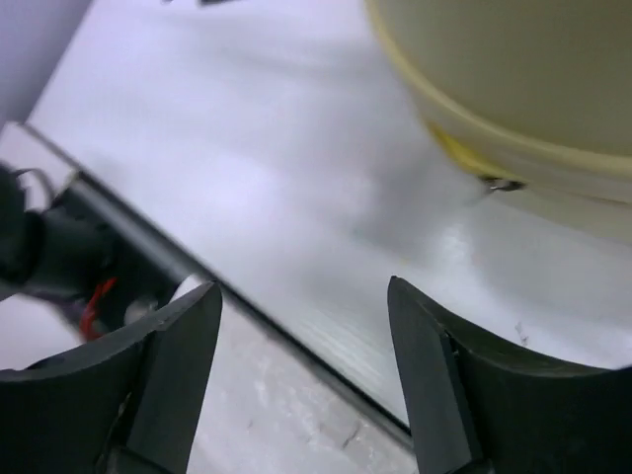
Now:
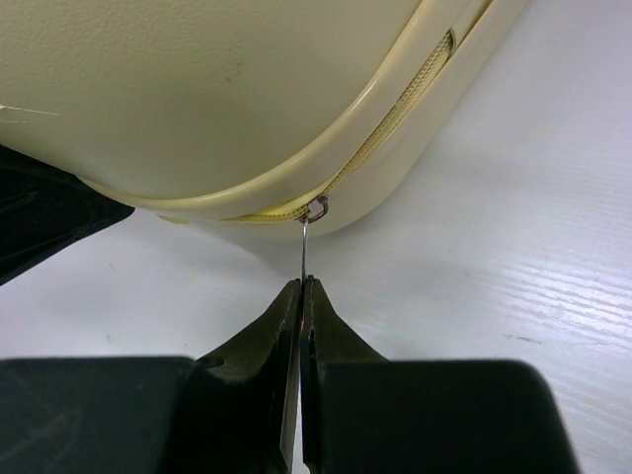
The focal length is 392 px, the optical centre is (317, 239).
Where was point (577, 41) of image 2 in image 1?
out of view
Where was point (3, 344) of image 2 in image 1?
[195, 240]
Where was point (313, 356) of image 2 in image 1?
on the gripper
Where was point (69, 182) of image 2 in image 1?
out of view
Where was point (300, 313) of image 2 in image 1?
on the gripper
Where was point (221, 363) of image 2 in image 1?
on the gripper
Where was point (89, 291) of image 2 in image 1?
[313, 193]
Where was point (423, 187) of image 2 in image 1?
out of view
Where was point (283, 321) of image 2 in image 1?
on the gripper
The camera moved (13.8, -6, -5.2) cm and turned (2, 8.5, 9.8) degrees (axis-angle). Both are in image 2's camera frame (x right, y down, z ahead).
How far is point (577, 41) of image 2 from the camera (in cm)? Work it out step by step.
Match in image 1: out of view, so can't triangulate
Estimated depth ~ 21.8 cm
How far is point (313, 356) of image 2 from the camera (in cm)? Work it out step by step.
Match in image 1: it moves with the camera, so can't triangulate
Estimated depth ~ 7.8 cm
